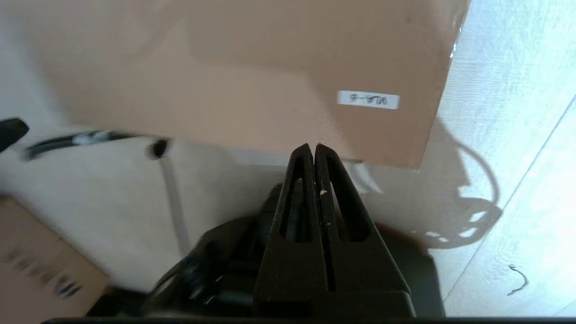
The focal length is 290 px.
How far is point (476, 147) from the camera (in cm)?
38.5
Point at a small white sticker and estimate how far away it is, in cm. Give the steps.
Pixel: (367, 99)
Endpoints: (337, 96), (399, 102)
Apparent size = √((399 - 337)² + (102 - 96)²) = 62 px
Physical size ≈ 4.5 cm
Depth = focal length · physical size / apparent size = 290 · 4.5 / 62 = 21.0 cm
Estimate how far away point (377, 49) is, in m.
0.189
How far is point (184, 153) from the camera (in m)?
0.544
